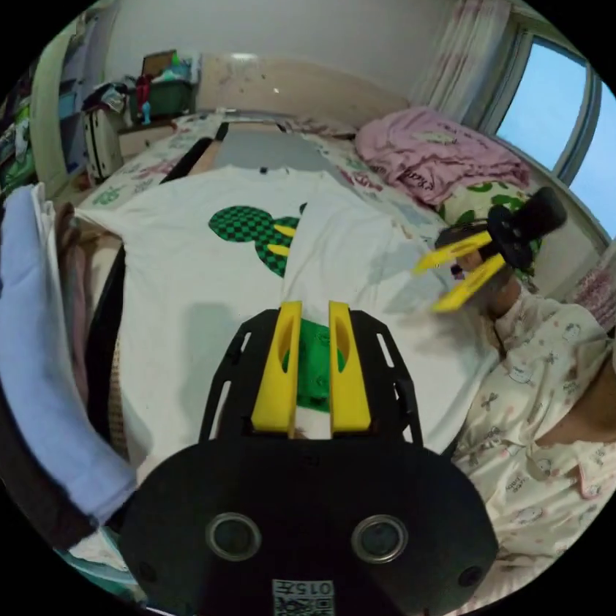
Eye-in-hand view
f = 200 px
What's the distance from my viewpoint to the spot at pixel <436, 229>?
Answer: Close to 94.5 cm.
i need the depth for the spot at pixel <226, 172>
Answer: About 73.9 cm.
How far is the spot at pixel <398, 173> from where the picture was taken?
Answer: Its depth is about 114.1 cm.
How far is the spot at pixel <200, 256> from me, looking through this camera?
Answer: About 43.6 cm from the camera.
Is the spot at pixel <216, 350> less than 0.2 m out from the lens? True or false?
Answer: false
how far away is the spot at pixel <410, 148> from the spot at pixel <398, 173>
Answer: Just about 31.7 cm.
